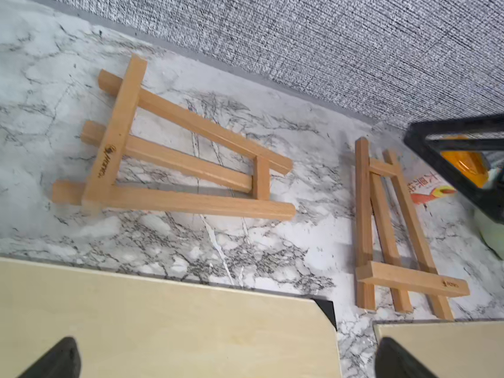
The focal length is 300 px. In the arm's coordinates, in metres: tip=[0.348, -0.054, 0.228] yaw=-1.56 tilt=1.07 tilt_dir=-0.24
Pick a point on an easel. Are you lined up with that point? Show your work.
Easel: pixel (97, 194)
Spot straight below the gripper: (122, 369)
Offset right in the image ≈ -0.050 m
Offset up in the image ≈ 0.127 m
Image right, in the arm's axes = (cos(yaw), sin(yaw)) = (cos(-1.56), sin(-1.56)) = (0.011, -1.000)
Image up, in the arm's axes = (-sin(yaw), cos(yaw)) = (1.000, 0.011)
Move = offset right * image right + offset up * image up = -0.050 * (0.011, -1.000) + 0.127 * (1.000, 0.011) = (0.126, 0.051) m
Goal = tip + move = (0.348, -0.054) + (0.126, 0.051) = (0.474, -0.003) m
Length of the move = sqrt(0.126^2 + 0.051^2) = 0.136 m
Lined up (within 0.02 m)? 0.136 >= 0.02, so no
